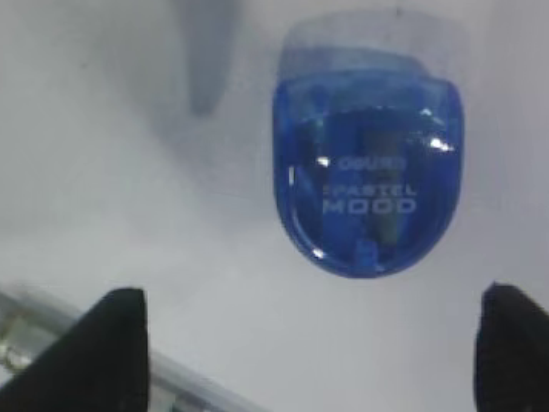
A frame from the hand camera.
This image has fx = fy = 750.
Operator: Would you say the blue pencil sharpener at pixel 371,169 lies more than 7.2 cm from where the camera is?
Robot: yes
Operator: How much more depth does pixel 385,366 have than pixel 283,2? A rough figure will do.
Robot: approx. 4 cm
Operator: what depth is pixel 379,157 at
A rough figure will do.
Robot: approx. 14 cm
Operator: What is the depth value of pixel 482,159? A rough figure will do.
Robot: approx. 16 cm
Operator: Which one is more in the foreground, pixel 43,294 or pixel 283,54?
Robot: pixel 283,54
